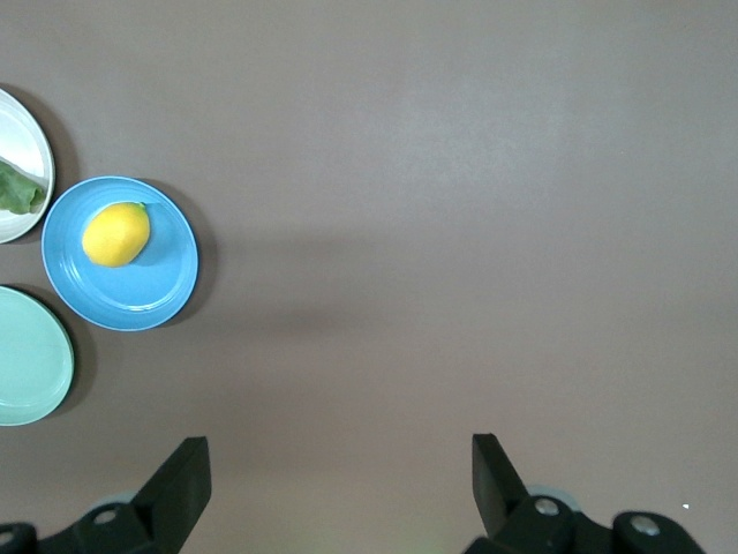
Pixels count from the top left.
true width of the blue plate at (134,297) (cm): 20.3
approx. length of the lemon at (117,236) (cm): 8.9
estimated depth of the lemon at (117,236) (cm): 52.0
d(the lemon at (117,236), the blue plate at (134,297)) (cm): 10.6
